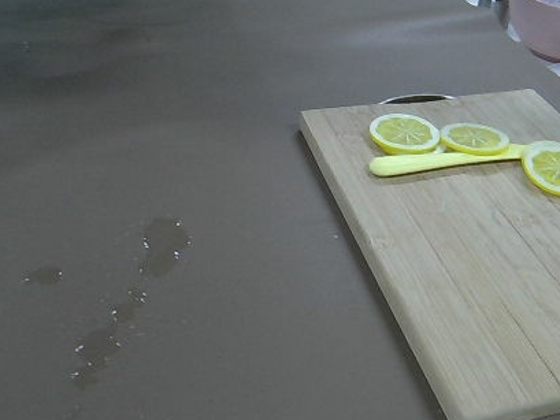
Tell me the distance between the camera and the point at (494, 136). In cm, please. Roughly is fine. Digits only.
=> 53
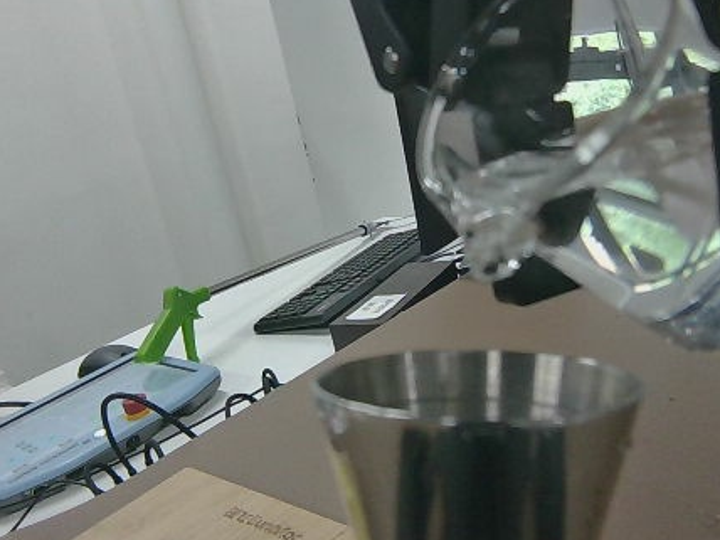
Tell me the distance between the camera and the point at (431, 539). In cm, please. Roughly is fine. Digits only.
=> 12
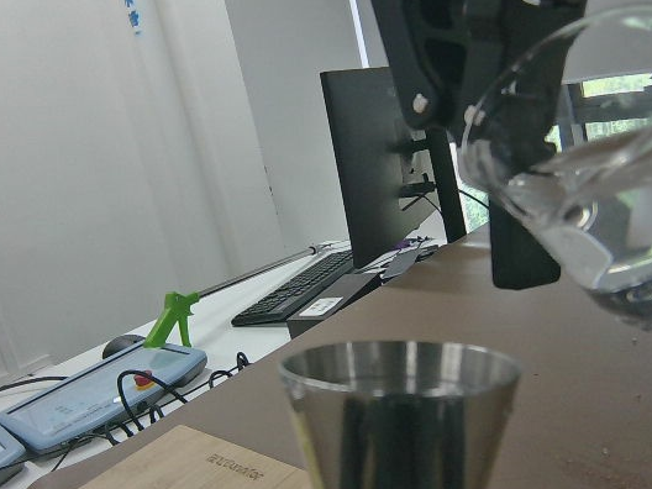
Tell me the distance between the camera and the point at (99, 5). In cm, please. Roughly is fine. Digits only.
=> 265
